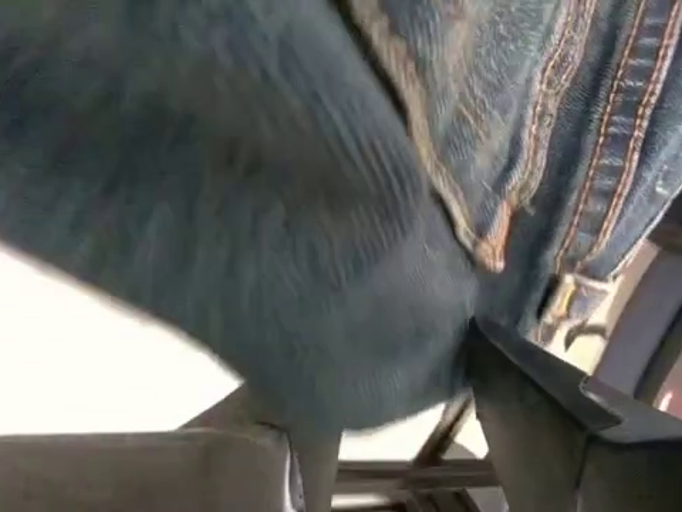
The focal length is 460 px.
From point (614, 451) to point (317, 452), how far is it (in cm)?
4.2

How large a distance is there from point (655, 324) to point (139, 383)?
0.780 metres

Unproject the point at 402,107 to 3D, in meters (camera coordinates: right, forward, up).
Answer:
(0.013, 0.099, 0.032)

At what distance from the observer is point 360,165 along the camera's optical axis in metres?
0.091

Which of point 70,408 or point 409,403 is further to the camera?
point 70,408

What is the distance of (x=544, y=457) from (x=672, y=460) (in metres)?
0.027

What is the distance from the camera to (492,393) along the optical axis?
3.41 inches

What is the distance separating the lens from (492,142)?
115 millimetres

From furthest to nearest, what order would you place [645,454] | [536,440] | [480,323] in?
[480,323]
[536,440]
[645,454]

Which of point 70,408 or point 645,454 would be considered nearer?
point 645,454

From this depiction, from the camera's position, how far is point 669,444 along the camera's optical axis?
0.043 meters

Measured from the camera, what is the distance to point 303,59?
87 millimetres

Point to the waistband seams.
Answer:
(495, 255)

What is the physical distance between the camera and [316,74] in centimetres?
8.8

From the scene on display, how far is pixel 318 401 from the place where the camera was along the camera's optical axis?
7.5cm

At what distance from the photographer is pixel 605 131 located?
127 millimetres

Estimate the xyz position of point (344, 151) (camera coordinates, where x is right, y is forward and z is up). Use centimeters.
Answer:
(0.1, 9.0, 2.0)

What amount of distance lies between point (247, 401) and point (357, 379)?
0.100ft
